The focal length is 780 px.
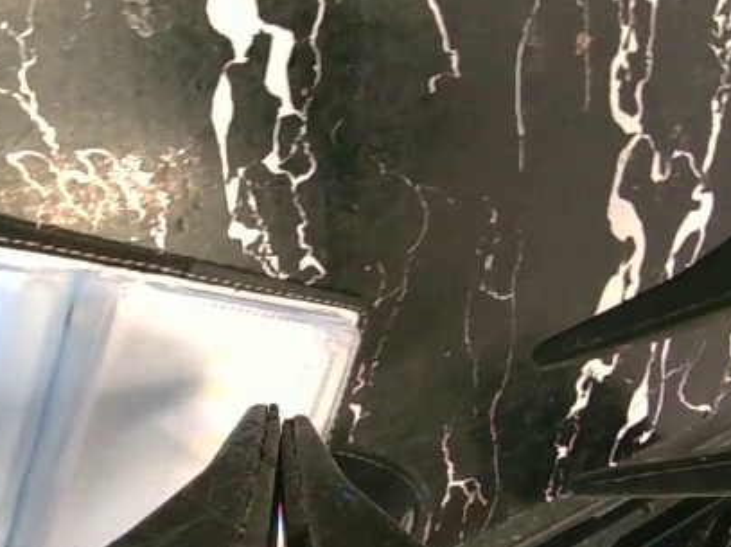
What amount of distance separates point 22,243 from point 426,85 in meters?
0.10

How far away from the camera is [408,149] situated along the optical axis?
19.9 cm

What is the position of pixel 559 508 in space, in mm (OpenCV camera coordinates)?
(75, 91, 302)

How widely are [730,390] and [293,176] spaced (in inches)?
10.64

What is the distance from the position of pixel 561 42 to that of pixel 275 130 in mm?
94

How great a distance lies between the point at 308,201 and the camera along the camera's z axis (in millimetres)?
183

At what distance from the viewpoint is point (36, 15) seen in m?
0.13

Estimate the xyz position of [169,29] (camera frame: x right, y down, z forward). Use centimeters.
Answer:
(-3.8, -4.7, 15.1)

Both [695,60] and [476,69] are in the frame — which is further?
[695,60]

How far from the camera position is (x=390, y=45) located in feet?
0.61

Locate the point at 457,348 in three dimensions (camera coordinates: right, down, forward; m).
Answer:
(0.027, 0.023, 0.233)

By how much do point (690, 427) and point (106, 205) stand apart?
28.9cm

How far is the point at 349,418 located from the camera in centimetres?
21.3

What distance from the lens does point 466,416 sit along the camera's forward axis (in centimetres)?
24.6

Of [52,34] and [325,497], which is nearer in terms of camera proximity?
[325,497]

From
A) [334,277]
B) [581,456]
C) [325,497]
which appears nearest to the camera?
[325,497]

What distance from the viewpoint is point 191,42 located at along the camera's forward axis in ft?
0.51

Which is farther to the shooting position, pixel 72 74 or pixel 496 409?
pixel 496 409

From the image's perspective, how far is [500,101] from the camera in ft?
0.70

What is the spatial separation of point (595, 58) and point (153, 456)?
16.6cm

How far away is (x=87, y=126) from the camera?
0.14 m

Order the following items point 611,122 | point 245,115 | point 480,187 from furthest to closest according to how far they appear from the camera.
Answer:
1. point 611,122
2. point 480,187
3. point 245,115

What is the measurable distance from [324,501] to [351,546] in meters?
0.01
